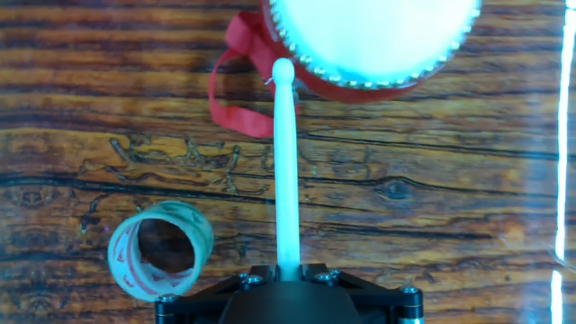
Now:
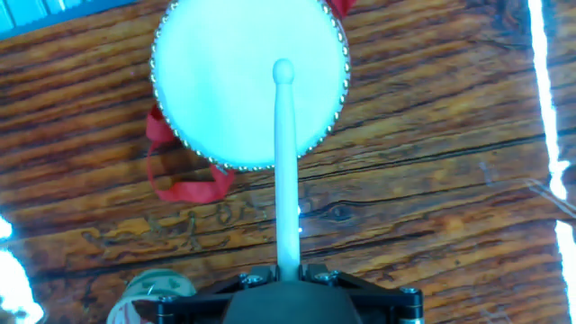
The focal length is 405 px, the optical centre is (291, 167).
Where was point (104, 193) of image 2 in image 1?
[150, 101]
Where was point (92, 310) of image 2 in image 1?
[89, 232]
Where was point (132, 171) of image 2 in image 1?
[189, 84]
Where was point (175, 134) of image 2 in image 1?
[274, 23]
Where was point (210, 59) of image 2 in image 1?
out of view
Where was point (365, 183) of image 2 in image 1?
[433, 163]
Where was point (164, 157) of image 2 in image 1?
[227, 78]
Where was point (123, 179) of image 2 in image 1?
[176, 90]
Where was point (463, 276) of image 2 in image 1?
[509, 296]
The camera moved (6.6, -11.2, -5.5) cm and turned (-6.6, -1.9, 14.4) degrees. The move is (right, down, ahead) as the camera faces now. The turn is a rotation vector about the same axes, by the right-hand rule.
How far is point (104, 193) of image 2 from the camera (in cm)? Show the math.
Match in image 1: (150, 101)
Lens distortion: small
With the camera's turn undone = (150, 101) rotated by (6.6, 1.9, -14.4) degrees = (144, 90)
Shift in y = 90 - 193 = -103 px
Pixels from centre = 90 - 167 = -77 px
Depth = (focal length × move down - pixels from centre × move ahead) / shift = (405 × (-11.2) - (-77) × (-5.5)) / (-103) = (-4536 - 423.5) / (-103) = -4959.5 / (-103) = 48.2 cm
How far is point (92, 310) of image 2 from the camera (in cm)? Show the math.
Match in image 1: (89, 232)
Lens distortion: small
With the camera's turn undone = (89, 232) rotated by (6.6, 1.9, -14.4) degrees = (125, 229)
Shift in y = 229 - 310 = -81 px
Pixels from centre = 229 - 167 = 62 px
Depth = (focal length × move down - pixels from centre × move ahead) / shift = (405 × (-11.2) - 62 × (-5.5)) / (-81) = (-4536 - (-341)) / (-81) = -4195 / (-81) = 51.8 cm
